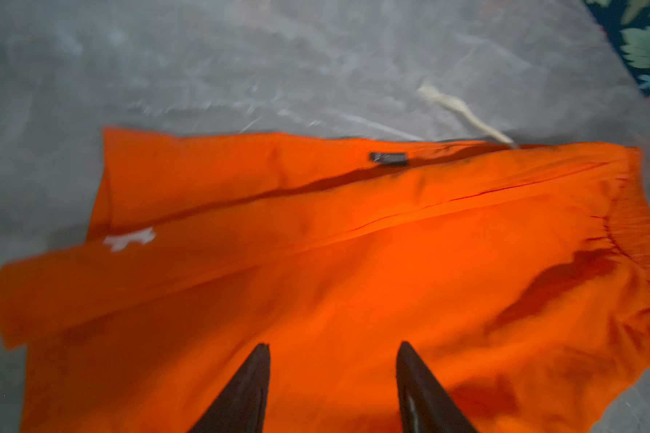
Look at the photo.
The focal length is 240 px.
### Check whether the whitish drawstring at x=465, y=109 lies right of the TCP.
Yes

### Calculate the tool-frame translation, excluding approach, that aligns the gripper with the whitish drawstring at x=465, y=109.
Right by 156 mm, up by 66 mm

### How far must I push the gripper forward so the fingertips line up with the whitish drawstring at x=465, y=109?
244 mm

